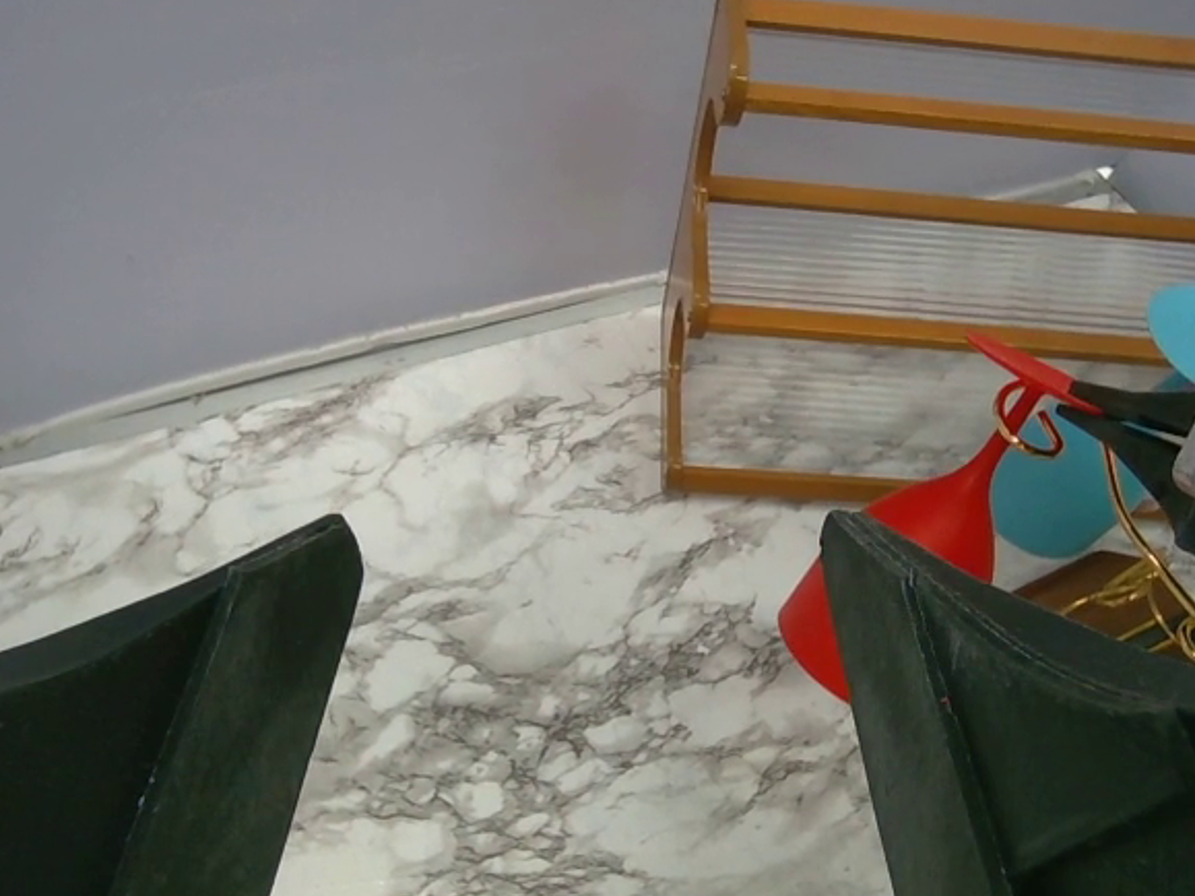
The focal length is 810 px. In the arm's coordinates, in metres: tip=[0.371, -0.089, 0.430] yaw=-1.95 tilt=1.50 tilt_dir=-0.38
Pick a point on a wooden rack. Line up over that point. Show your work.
Wooden rack: pixel (729, 93)
Spot straight below the gripper: (556, 860)
Error right in the image ~ 0.071 m
Error up in the image ~ 0.318 m
Image right, in the arm's axes = (cos(yaw), sin(yaw)) = (cos(-1.95), sin(-1.95)) = (-0.370, -0.929)
Image up, in the arm's axes = (-sin(yaw), cos(yaw)) = (0.929, -0.370)
Move = error right * image right + error up * image up = 0.071 * (-0.370, -0.929) + 0.318 * (0.929, -0.370) = (0.269, -0.184) m
Target = tip + move = (0.371, -0.089) + (0.269, -0.184) = (0.640, -0.273) m
Distance to move = sqrt(0.269**2 + (-0.184)**2) = 0.326 m
Lined up before moving (within 0.02 m)? 0.326 >= 0.02, so no
